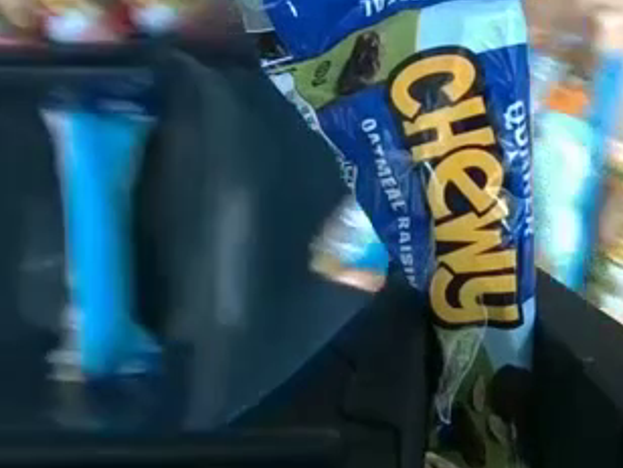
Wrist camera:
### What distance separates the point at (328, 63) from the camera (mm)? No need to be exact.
80

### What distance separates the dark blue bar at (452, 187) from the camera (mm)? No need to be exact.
75

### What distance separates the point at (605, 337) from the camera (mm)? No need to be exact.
74

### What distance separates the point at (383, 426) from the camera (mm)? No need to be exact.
60

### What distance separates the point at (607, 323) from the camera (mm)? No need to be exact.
78

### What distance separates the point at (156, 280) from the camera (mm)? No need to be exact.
311

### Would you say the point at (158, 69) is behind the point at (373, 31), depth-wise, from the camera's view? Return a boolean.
True

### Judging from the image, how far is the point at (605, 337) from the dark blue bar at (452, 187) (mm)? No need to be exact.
25

